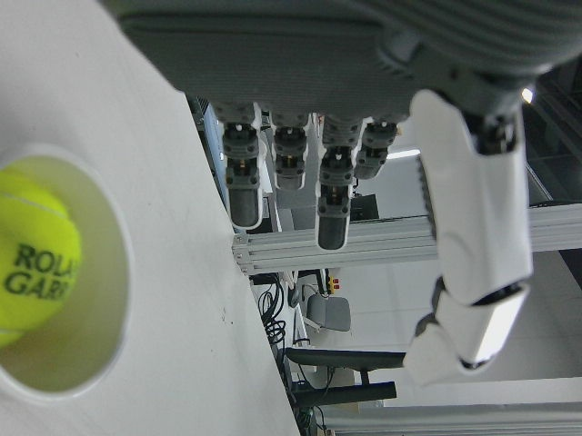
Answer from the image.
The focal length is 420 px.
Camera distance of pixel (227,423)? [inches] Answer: About 22.4 inches
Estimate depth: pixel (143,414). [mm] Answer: About 363 millimetres
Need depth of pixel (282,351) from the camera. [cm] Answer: About 102.7 centimetres
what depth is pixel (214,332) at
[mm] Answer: About 551 millimetres
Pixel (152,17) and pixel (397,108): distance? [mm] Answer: About 52 millimetres
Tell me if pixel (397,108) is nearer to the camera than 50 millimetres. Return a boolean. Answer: False
